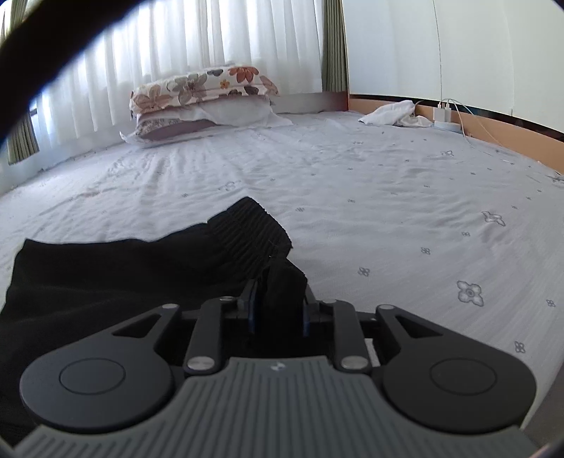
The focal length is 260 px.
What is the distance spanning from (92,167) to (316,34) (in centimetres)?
160.1

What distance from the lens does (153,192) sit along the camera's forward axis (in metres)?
0.481

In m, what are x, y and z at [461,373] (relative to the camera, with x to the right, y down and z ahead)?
(0.044, 0.036, 0.045)

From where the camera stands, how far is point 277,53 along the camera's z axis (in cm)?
144.9

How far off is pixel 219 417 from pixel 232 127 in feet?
4.023

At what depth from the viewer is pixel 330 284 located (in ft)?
0.732

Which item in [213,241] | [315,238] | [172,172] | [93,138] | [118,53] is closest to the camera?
[213,241]

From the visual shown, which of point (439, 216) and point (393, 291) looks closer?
point (393, 291)

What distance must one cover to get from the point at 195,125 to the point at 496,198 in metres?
1.133

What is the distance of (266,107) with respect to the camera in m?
1.162

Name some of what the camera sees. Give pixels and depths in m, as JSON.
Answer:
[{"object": "white cloth", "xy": [394, 112], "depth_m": 1.003}]

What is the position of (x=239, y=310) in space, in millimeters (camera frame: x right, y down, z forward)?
(-15, 31, 92)

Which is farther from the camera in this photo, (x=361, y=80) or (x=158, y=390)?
(x=361, y=80)

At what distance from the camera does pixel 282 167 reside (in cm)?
55.8

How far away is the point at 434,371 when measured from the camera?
4.8cm

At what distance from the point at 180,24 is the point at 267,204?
154.1 cm

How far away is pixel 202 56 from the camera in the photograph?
1.303m

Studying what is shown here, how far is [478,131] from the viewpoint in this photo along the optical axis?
0.773 metres
